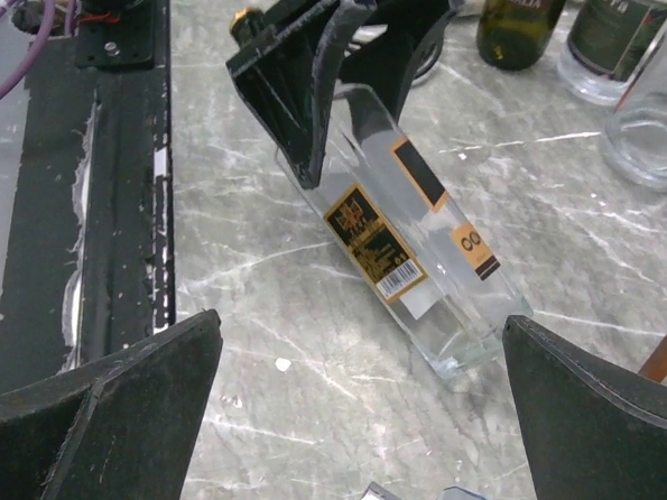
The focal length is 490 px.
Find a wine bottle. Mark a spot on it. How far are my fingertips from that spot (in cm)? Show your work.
Where the fingertips would meet: at (358, 328), depth ≈ 14.9 cm
Wine bottle: at (525, 38), depth ≈ 46.7 cm
Ahead = object depth - fingertip depth = 46.7 - 14.9 = 31.8 cm
Right of the fingertips ≈ 14.8 cm
Down from the fingertips ≈ -23.9 cm
Distance = sqrt(ahead^2 + right^2 + down^2) = sqrt(31.8^2 + 14.8^2 + (-23.9)^2) = 42.4 cm
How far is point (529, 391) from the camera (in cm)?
12.3
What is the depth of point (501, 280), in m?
0.310
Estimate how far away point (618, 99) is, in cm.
47.9
